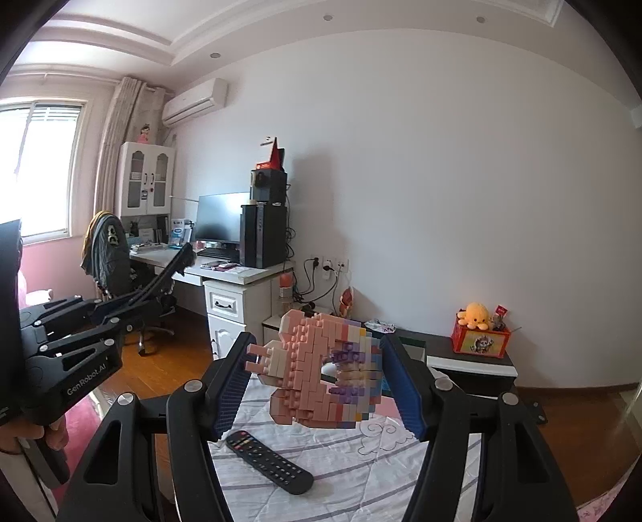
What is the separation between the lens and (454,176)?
1.204 m

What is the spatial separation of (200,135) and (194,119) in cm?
26.0

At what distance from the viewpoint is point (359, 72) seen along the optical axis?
1268mm

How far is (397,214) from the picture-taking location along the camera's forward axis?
1379 mm

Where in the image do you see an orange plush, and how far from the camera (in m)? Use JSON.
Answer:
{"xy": [475, 315], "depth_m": 1.119}

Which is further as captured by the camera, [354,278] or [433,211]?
[354,278]

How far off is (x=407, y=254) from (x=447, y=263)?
0.248 m

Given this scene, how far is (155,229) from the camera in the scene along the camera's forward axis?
2.155 m

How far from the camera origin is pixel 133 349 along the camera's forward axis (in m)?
1.553

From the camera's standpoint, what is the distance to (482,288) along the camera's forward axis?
1.245 meters

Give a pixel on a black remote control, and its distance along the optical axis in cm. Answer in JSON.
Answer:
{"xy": [269, 462], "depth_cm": 27.1}

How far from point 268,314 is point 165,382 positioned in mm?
859

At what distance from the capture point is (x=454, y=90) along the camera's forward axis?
1.064m

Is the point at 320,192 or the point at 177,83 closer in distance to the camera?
the point at 320,192

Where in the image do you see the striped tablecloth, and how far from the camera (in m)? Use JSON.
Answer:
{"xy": [361, 474], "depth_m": 0.266}

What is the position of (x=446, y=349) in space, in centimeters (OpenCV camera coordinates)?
(73.6, 41.8, 121.9)

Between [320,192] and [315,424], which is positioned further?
[320,192]

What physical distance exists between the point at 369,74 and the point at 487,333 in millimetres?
1778

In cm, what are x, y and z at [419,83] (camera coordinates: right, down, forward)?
(66.7, -124.3, 114.1)

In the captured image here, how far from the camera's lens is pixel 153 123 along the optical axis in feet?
6.066
